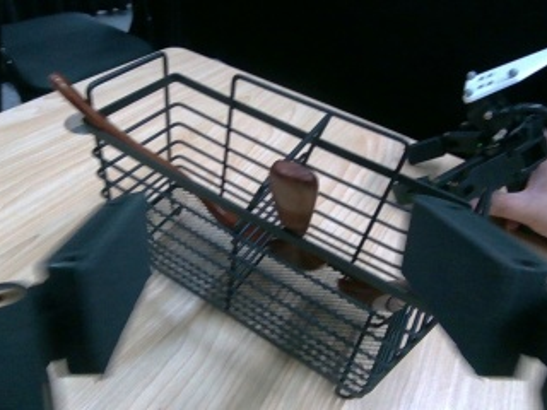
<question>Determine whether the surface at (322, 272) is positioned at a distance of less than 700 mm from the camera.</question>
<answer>Yes</answer>
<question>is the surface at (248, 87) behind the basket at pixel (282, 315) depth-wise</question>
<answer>Yes</answer>
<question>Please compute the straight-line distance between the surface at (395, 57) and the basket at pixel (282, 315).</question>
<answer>It comes to 1049 mm.</answer>
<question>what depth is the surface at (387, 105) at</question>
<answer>Its depth is about 1209 mm.</answer>
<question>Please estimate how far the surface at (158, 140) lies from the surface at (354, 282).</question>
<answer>Best guess: 272 mm.</answer>
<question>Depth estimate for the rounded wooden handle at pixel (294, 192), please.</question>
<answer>118 mm.</answer>
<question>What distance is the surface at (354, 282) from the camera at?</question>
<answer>251 mm from the camera.</answer>
